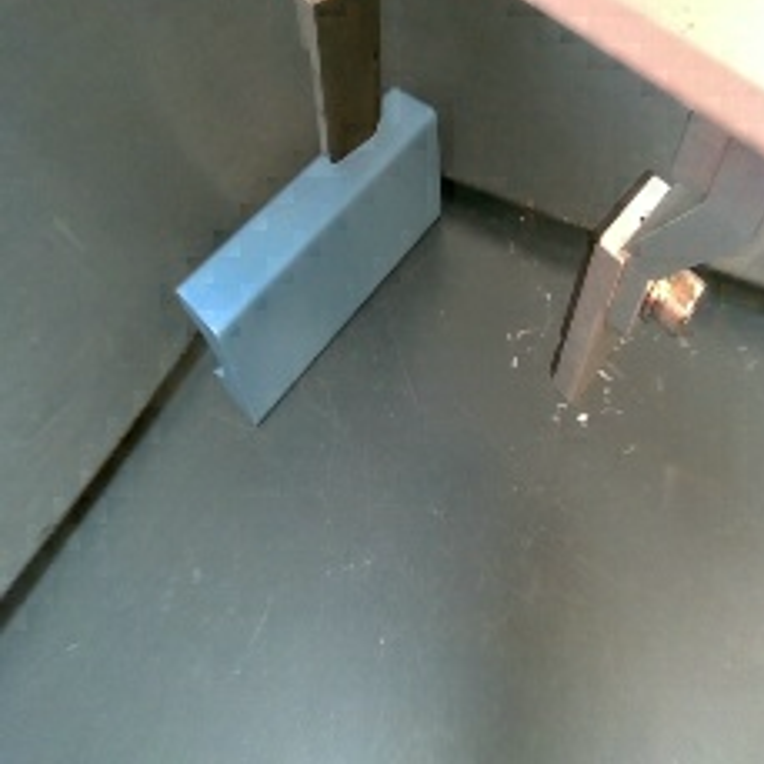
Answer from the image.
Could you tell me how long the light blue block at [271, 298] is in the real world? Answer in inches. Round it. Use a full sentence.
Physically, the light blue block at [271, 298] is about 4 in in length.

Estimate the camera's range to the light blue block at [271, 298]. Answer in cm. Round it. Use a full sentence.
Relative to the camera, the light blue block at [271, 298] sits at a depth of 16 cm.

